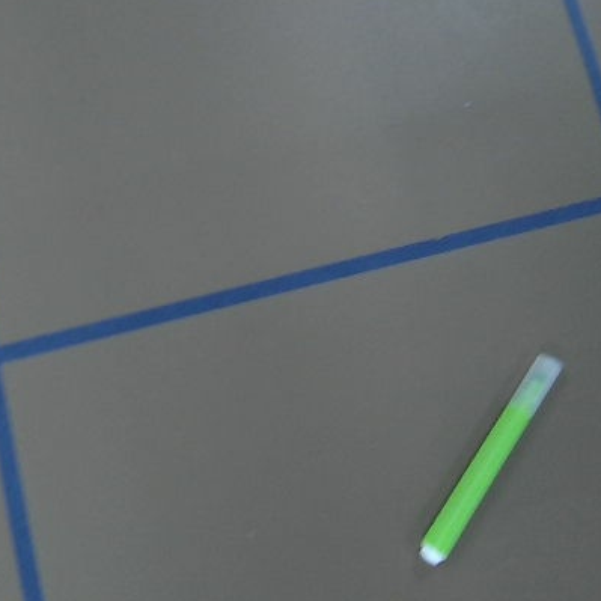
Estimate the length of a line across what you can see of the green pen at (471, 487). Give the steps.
Real span: about 14.2 cm
Edges: (427, 560), (553, 357)
Apparent span = sqrt((553 - 427)^2 + (560 - 357)^2) = 239 px
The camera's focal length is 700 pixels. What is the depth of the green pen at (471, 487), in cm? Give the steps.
Distance from the camera = focal length * real span / apparent span = 700 * 14.2 / 239 = 41.6 cm
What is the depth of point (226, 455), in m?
0.40
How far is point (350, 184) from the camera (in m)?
0.43
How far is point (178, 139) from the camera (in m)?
0.42
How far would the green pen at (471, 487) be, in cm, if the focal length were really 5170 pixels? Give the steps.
Distance from the camera = focal length * real span / apparent span = 5170 * 14.2 / 239 = 307.2 cm
